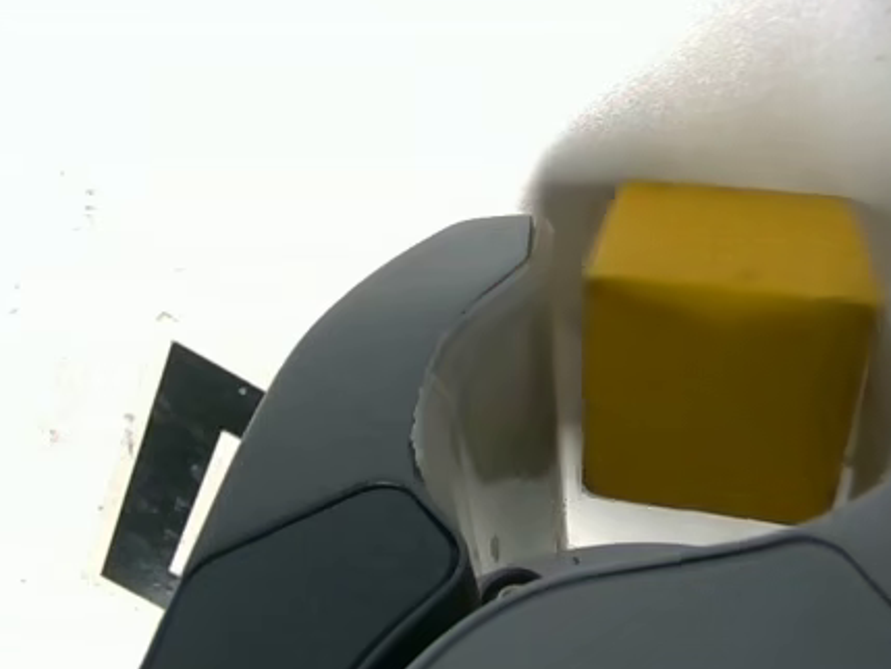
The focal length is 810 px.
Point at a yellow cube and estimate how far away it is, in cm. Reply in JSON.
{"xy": [725, 345], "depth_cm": 11.3}
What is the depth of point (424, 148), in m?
0.154
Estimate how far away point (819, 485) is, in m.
0.119
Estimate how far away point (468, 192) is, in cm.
15.6
